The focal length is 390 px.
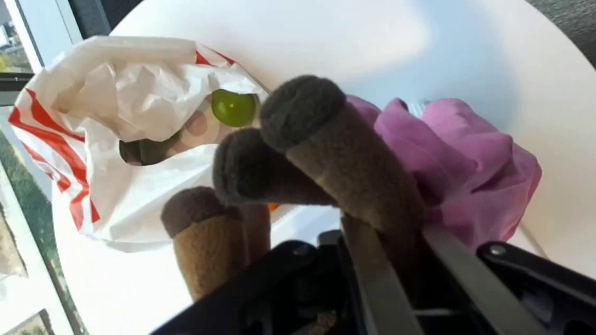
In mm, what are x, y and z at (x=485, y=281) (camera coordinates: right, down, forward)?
(47, 29, 96)

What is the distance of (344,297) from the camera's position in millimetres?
112

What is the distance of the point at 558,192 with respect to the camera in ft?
1.769

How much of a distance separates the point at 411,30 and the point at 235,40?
0.870ft

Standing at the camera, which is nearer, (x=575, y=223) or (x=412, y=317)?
(x=412, y=317)

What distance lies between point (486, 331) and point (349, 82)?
528 millimetres

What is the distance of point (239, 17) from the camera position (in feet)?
1.972

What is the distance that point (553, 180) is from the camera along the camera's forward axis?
0.537 metres

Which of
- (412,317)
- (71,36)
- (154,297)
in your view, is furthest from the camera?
(71,36)

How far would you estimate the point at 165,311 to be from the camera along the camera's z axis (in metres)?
0.732

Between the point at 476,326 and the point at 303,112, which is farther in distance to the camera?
the point at 303,112

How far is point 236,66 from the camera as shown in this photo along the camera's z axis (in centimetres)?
54.8

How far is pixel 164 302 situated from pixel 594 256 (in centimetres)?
70.7

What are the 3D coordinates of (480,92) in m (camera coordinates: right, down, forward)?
(0.255, -0.106, 0.540)

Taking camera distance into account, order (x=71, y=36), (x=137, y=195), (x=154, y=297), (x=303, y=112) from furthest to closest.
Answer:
(x=71, y=36)
(x=154, y=297)
(x=137, y=195)
(x=303, y=112)

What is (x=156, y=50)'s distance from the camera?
54.5 centimetres

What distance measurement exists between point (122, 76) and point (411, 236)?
0.543m

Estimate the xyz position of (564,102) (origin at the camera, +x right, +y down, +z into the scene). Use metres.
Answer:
(0.355, -0.088, 0.515)

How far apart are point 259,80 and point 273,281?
0.543m

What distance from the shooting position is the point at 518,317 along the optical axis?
0.083m

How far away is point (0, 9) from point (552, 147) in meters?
1.953

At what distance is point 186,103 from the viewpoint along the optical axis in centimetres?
55.8

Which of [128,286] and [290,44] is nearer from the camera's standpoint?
[290,44]
